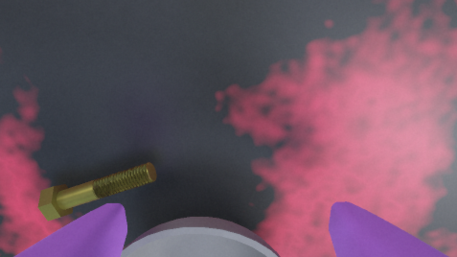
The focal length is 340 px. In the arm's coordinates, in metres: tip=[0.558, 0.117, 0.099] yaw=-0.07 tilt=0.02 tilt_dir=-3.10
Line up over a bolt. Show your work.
Bolt: pixel (100, 188)
Where the gripper would land: (228, 184)
Error right in the image ≈ -0.049 m
Error up in the image ≈ 0.005 m
Image right, in the arm's axes = (cos(yaw), sin(yaw)) = (cos(-0.07), sin(-0.07)) = (0.998, -0.070)
Image up, in the arm's axes = (-sin(yaw), cos(yaw)) = (0.070, 0.998)
Move = error right × image right + error up × image up = -0.049 × (0.998, -0.070) + 0.005 × (0.070, 0.998) = (-0.049, 0.008) m
Target = tip + move = (0.558, 0.117) + (-0.049, 0.008) = (0.509, 0.125) m
Length of the move = √((-0.049)² + 0.008²) = 0.050 m
Lined up to begin with (within 0.02 m)? 0.050 ≥ 0.02, so no
